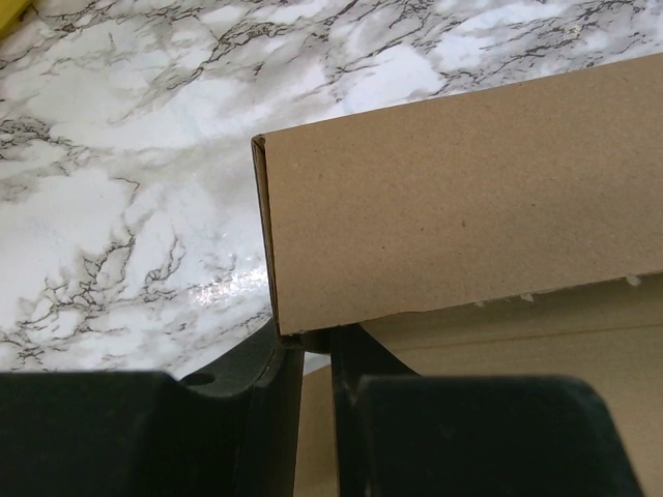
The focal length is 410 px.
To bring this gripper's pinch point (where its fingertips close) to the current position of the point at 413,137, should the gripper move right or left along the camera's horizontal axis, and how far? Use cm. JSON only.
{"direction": "right", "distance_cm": 2.4}

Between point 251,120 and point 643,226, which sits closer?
point 643,226

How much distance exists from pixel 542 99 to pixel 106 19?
8.97 inches

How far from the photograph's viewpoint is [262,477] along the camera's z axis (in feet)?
0.228

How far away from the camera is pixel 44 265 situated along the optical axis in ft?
0.688

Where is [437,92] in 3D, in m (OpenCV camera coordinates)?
(0.047, -0.073, 0.183)

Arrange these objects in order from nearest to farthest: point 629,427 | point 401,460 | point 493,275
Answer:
1. point 401,460
2. point 493,275
3. point 629,427

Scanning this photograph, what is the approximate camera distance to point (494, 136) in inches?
3.47

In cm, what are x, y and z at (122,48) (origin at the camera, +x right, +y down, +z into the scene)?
(-11.1, -10.8, 21.1)

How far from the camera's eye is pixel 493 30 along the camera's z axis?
18.1 centimetres

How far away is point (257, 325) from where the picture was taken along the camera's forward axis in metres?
0.189

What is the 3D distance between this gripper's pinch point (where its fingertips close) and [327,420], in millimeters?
55

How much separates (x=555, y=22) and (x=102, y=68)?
0.732 feet

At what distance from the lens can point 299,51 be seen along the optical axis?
7.67 inches

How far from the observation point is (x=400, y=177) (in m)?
0.089

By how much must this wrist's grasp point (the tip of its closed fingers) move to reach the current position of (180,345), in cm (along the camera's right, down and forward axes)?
(-6.7, 2.5, 4.5)

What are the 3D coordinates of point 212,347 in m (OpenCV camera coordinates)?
(-0.057, 0.044, 0.192)

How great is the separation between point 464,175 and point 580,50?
0.453 ft

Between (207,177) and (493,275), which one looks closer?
(493,275)

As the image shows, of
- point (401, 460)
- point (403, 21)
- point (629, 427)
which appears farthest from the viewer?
point (403, 21)

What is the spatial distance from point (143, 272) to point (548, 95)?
18.6 centimetres

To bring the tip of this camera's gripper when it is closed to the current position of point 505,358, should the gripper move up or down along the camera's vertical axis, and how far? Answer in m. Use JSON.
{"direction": "down", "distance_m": 0.025}

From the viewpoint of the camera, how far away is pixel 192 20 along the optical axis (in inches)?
8.09

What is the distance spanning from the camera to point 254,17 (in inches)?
7.87

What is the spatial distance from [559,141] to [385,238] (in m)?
0.043

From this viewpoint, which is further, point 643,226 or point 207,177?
point 207,177

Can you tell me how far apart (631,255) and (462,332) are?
0.105 m
